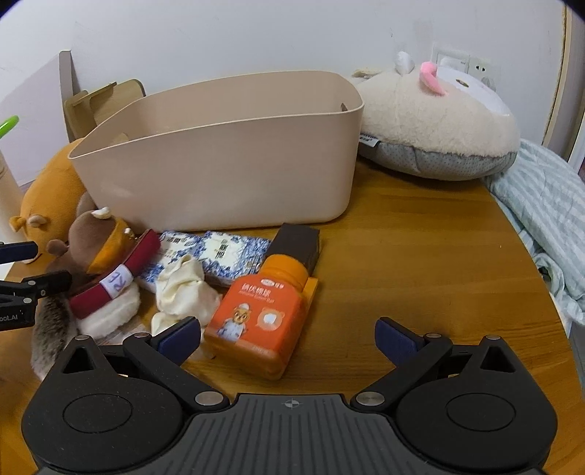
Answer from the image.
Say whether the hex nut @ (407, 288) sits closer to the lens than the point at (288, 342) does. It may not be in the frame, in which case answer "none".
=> none
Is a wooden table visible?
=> Yes.
